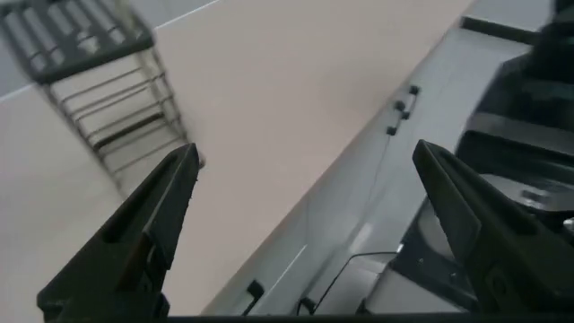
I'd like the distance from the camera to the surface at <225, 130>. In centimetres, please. 48.2 cm
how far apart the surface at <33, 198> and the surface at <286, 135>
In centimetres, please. 36.9 cm
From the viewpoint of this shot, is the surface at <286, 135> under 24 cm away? No
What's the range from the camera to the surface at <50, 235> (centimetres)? 36.4 cm
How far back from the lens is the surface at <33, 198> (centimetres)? 40.1 cm
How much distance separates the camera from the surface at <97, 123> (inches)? 19.6 in
